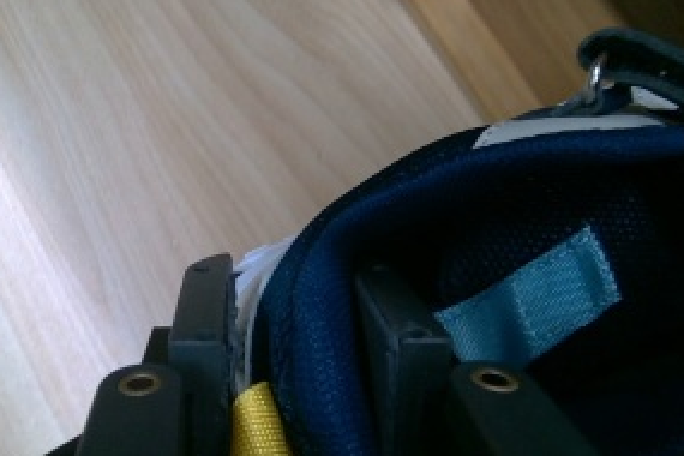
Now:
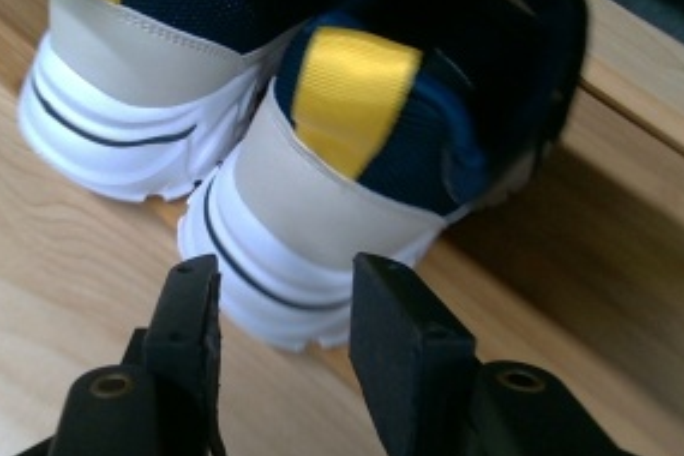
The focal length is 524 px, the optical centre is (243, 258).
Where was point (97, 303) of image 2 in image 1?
[335, 57]
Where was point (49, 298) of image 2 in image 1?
[299, 43]
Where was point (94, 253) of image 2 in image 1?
[342, 15]
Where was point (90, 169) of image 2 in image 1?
out of view
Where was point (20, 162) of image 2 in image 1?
out of view
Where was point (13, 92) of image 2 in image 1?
out of view
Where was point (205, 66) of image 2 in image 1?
out of view
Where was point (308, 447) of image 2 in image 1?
hidden
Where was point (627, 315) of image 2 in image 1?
out of view
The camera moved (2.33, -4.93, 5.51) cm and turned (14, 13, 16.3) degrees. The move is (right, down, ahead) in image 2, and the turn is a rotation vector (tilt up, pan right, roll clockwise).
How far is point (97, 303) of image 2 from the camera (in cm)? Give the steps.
Same point in image 1: (335, 57)
Lens distortion: small
Without the rotation = (335, 57) rotated by (-14, -13, -16.3) degrees = (176, 193)
Parallax in y = 193 - 303 = -110 px
Pixels from centre = 193 - 258 = -65 px
Depth = (focal length · move down - pixels from centre · move ahead) / parallax = (524 · (-4.93) - (-65) · 5.51) / (-110) = (-2583.32 - (-358.15)) / (-110) = -2225.17 / (-110) = 20.2 cm
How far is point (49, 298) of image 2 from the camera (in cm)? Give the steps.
Same point in image 1: (299, 43)
Lens distortion: small
Without the rotation = (299, 43) rotated by (-14, -13, -16.3) degrees = (139, 189)
Parallax in y = 189 - 298 = -109 px
Pixels from centre = 189 - 258 = -69 px
Depth = (focal length · move down - pixels from centre · move ahead) / parallax = (524 · (-4.93) - (-69) · 5.51) / (-109) = (-2583.32 - (-380.19)) / (-109) = -2203.13 / (-109) = 20.2 cm
